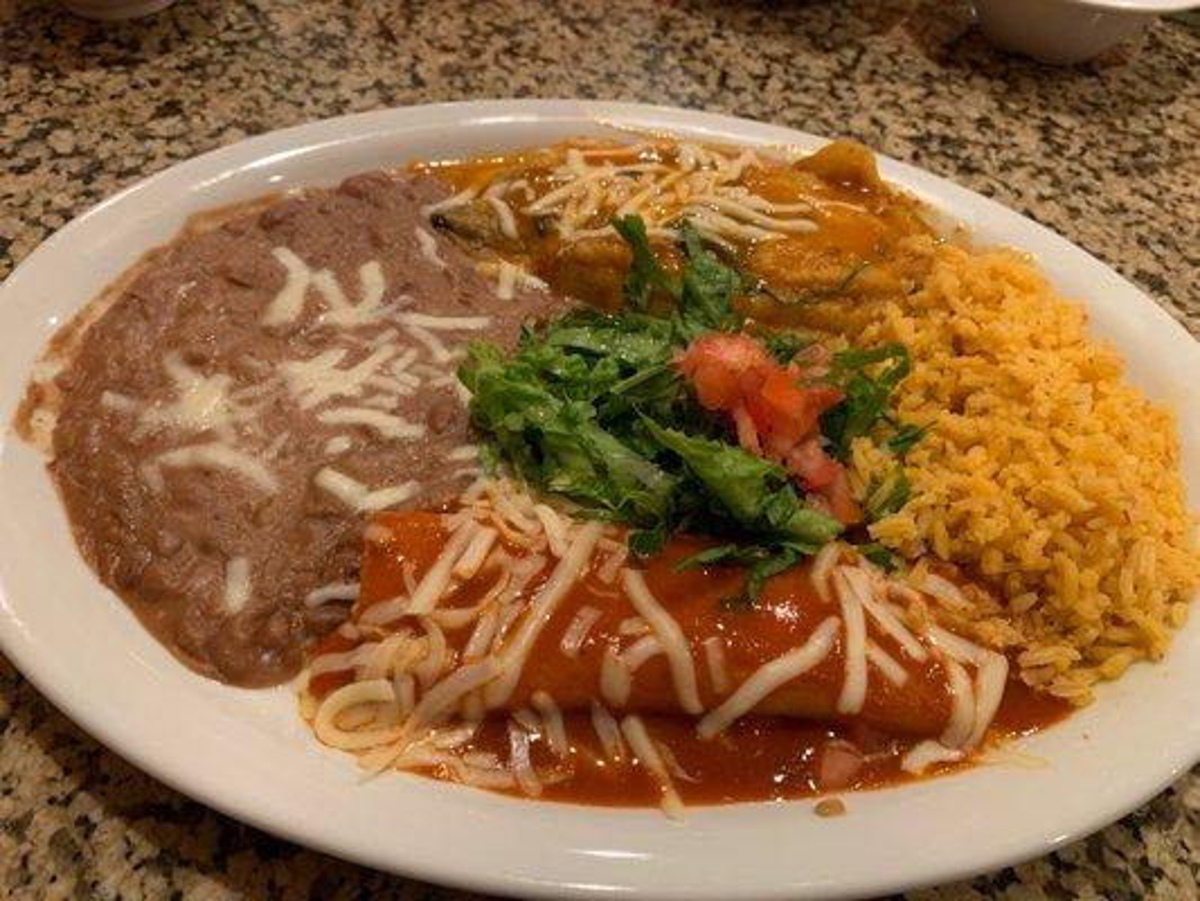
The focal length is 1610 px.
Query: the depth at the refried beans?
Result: approx. 374 mm
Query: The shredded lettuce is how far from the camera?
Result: approx. 377 mm
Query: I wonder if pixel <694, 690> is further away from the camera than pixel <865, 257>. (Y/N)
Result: N
